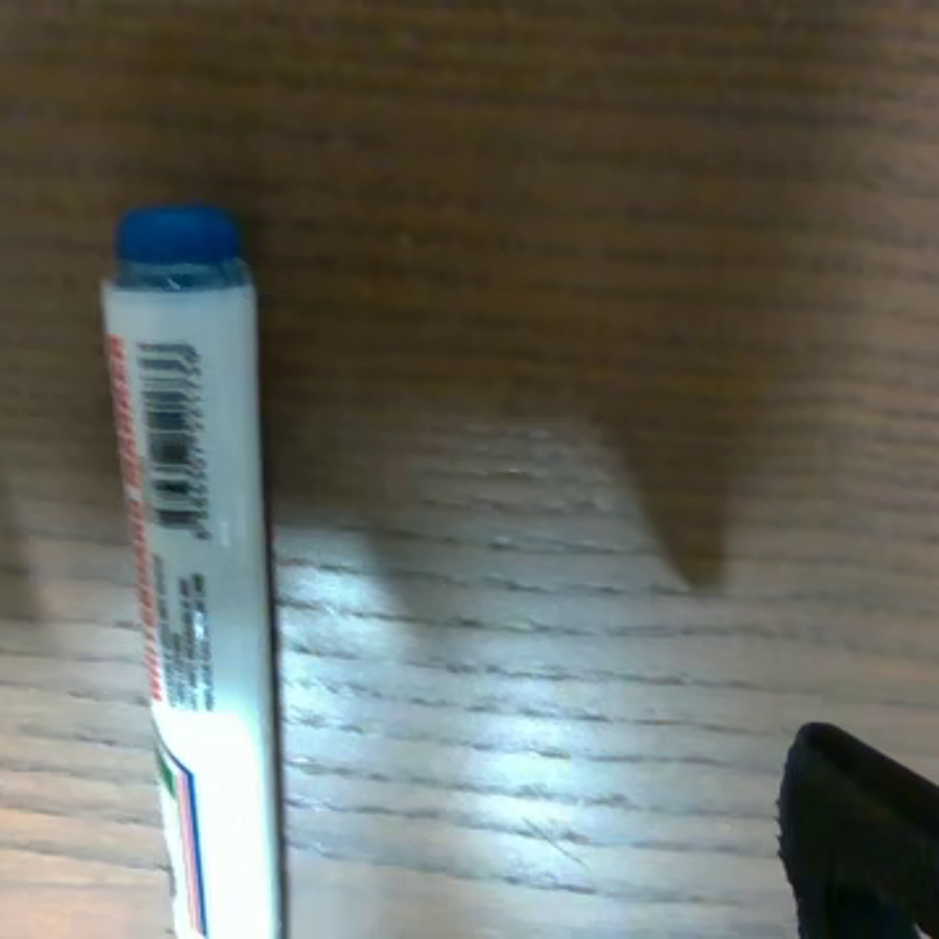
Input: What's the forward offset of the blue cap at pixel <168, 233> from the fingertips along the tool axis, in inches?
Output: Roughly 0.6 in.
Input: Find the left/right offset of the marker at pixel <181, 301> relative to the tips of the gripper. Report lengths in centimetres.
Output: It comes to 1.8 cm left.
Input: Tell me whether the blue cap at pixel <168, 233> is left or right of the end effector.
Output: For the blue cap at pixel <168, 233>, it's left.
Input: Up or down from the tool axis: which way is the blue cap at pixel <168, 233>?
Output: The gripper should go up.
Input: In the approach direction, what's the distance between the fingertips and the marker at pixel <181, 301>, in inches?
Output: 0.5 in or so.
